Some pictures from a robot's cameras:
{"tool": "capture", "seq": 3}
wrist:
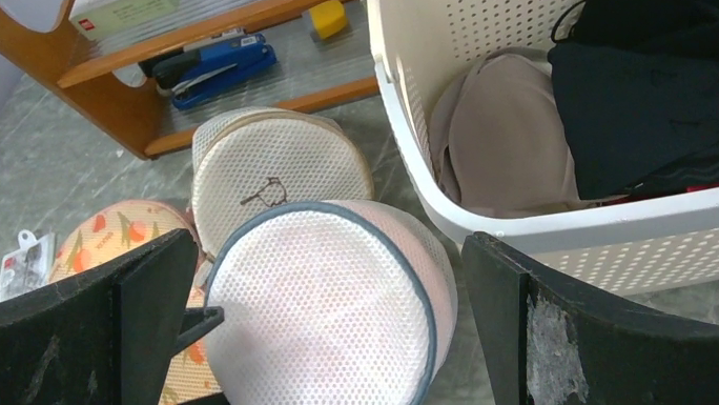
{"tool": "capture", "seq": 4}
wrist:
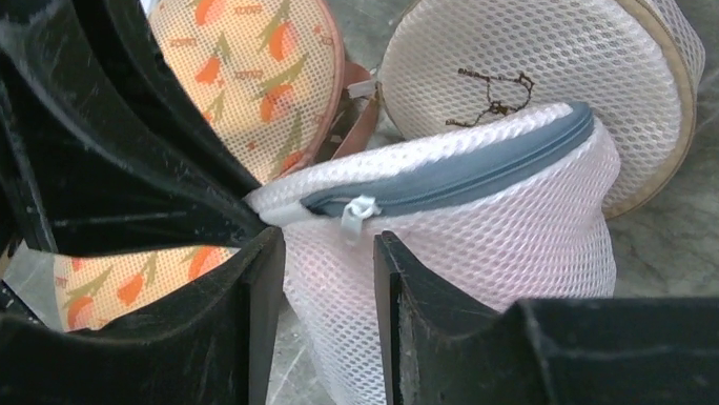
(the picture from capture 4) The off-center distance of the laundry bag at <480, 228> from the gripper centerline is 5.0 cm right.
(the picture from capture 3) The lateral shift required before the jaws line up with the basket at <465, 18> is 11.1 cm right.
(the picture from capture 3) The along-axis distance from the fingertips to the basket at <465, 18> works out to 29.2 cm.
